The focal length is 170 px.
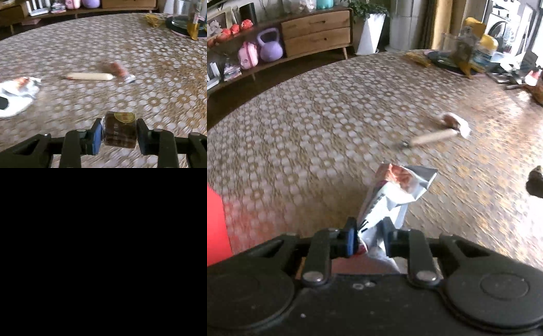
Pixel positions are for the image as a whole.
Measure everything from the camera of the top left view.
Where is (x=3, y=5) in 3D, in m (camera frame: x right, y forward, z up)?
(-1.154, 1.523, 0.874)

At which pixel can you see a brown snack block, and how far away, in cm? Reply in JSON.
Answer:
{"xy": [119, 131], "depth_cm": 12.4}

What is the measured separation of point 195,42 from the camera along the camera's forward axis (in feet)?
1.174

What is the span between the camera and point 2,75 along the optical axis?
34.3 centimetres

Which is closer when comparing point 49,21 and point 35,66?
point 35,66

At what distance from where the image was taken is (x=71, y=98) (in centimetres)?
27.0

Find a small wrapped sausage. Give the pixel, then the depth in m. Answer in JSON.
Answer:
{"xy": [121, 70], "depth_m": 0.288}

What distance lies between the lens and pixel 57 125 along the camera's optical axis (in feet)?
0.771

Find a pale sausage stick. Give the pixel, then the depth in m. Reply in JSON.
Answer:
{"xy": [89, 76], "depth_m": 0.292}

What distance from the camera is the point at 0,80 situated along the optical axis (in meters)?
0.331

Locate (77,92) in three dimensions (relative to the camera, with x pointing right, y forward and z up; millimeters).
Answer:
(-44, 279, -13)

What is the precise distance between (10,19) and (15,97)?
1.809 meters

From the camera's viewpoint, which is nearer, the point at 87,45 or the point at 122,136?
the point at 122,136

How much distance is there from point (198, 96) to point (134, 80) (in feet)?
0.364

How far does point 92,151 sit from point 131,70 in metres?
0.228

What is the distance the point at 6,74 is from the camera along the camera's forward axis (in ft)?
1.123

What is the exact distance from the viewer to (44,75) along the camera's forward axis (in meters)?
0.322

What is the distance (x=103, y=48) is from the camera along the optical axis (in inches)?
14.53

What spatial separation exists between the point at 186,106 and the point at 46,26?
47.1cm

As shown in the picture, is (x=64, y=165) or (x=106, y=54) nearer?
(x=64, y=165)
